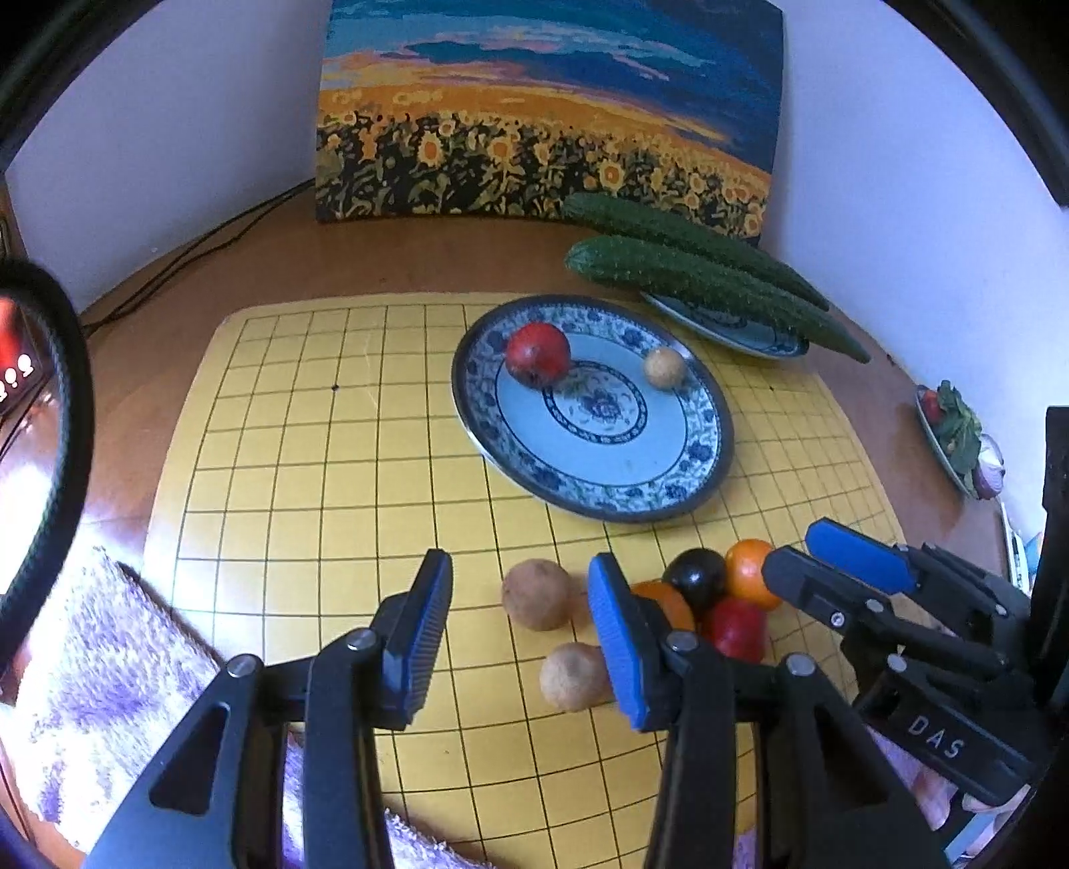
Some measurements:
The depth of the brown round fruit @ (536, 589) relative to the plate @ (610, 448), from the camera's perspective: closer.
Vertical direction in the photo, the round red fruit @ (536, 354) to the brown round fruit @ (536, 589): down.
The vertical direction in the picture that takes the plate @ (610, 448) to the brown round fruit @ (536, 589) is down.
